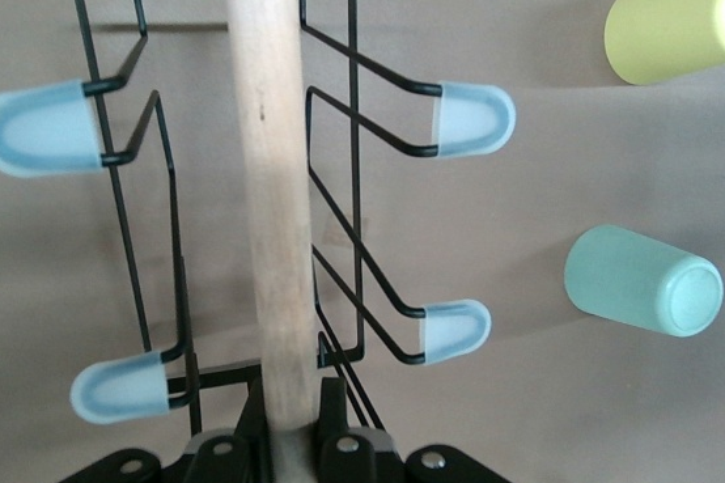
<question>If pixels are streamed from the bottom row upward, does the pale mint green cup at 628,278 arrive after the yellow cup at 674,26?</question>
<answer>no</answer>
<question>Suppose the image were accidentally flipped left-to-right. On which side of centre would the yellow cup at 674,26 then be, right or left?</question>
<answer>left</answer>
